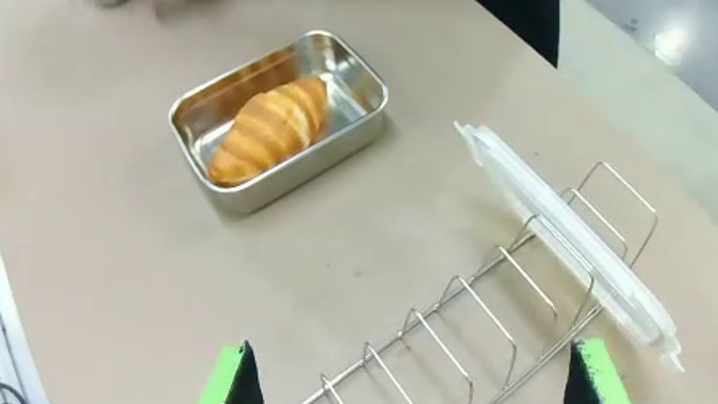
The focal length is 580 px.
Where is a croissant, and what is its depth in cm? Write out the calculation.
Pixel: (282, 121)
Endpoints: (210, 161), (326, 96)
Size in pixels = sqrt((326 - 210)**2 + (161 - 96)**2) = 133 px
Real size ~ 12.6 cm
Distance = focal length * real size / size in pixels = 580 * 12.6 / 133 = 54.9 cm
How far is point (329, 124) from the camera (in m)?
0.565
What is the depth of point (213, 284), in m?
0.478
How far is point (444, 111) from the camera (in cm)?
57.2
